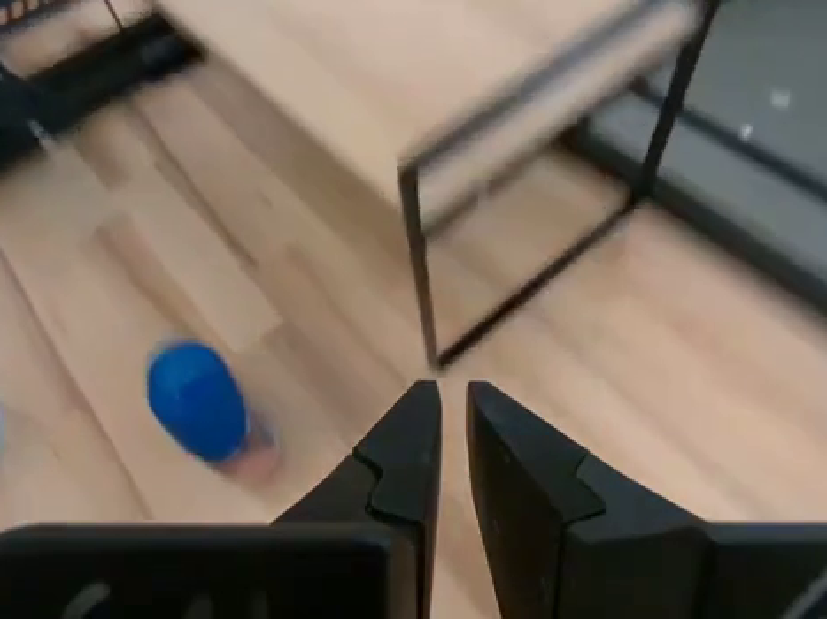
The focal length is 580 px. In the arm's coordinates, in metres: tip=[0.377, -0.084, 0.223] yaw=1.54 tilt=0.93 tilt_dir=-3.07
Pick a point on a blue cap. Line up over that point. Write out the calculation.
Blue cap: pixel (197, 400)
Going straight down, the gripper lands at: (480, 572)
Offset right in the picture ≈ -0.128 m
Offset up in the picture ≈ 0.062 m
Picture right, in the arm's axes = (cos(yaw), sin(yaw)) = (cos(1.54), sin(1.54)) = (0.031, 1.000)
Picture up, in the arm's axes = (-sin(yaw), cos(yaw)) = (-1.000, 0.031)
Move = offset right × picture right + offset up × picture up = -0.128 × (0.031, 1.000) + 0.062 × (-1.000, 0.031) = (-0.066, -0.126) m
Target = tip + move = (0.377, -0.084) + (-0.066, -0.126) = (0.311, -0.210) m
Distance to move = √((-0.066)² + (-0.126)²) = 0.142 m
Already lined up (within 0.02 m)? 0.142 ≥ 0.02, so no
